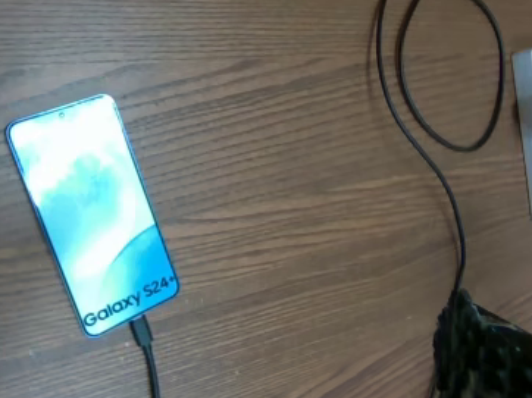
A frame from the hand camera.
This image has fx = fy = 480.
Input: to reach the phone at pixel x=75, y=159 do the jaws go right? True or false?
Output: false
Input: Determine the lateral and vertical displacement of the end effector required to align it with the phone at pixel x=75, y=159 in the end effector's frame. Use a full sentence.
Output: The in-plane displacement from the gripper axis to the phone at pixel x=75, y=159 amounts to 98 millimetres to the left and 75 millimetres down.
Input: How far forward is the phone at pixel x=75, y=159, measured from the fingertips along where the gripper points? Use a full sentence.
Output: Counting only the direction the gripper points, the phone at pixel x=75, y=159 is ahead of the jaw tips by 221 millimetres.
